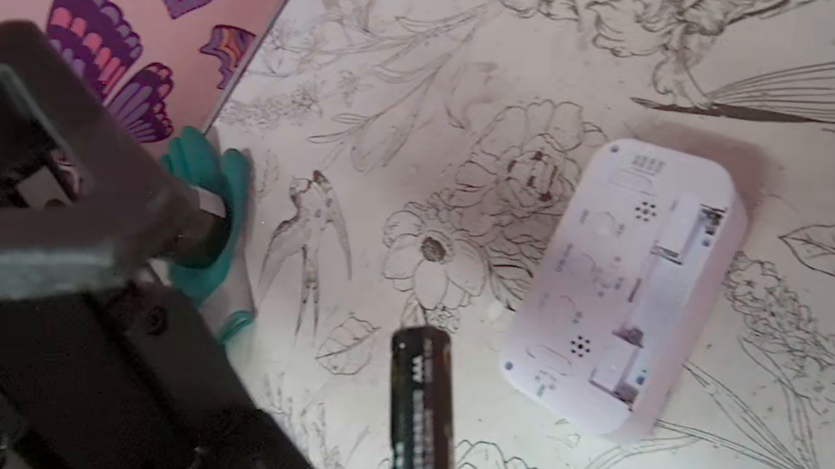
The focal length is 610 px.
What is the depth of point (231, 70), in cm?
71.6
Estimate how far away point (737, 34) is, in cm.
35.3
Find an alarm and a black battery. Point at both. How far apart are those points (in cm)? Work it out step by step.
Alarm: at (622, 284), depth ≈ 29.9 cm
Black battery: at (420, 464), depth ≈ 9.2 cm
Difference across the image ≈ 10.0 cm
Depth difference = 29.9 - 9.2 = 20.7 cm
Total distance = √(difference across the image² + depth difference²) = √(10.0² + 20.7²) = 23.0 cm
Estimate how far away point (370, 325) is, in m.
0.441
